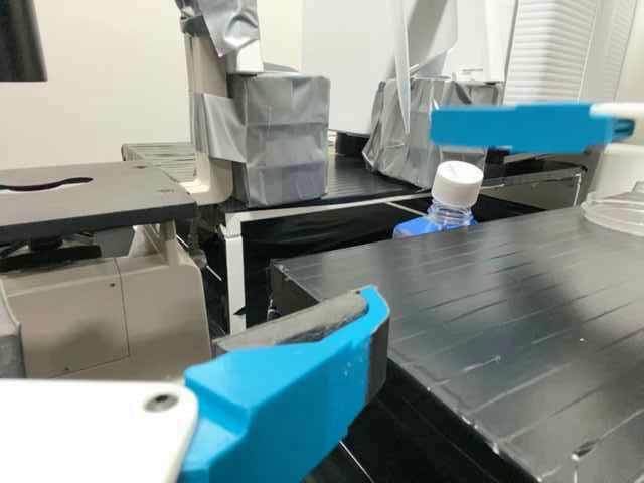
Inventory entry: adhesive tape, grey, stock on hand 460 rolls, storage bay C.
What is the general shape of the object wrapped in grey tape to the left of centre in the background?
It is box-shaped, with flat rectangular sides.
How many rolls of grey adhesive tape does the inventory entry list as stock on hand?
The inventory entry lists 460 rolls of grey adhesive tape.
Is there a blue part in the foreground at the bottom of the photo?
Yes, there is.
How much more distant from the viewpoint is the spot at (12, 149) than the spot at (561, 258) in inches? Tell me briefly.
Roughly 22.0 inches.
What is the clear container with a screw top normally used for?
Holding liquids.
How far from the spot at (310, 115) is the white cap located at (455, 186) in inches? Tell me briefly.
Just about 5.5 inches.
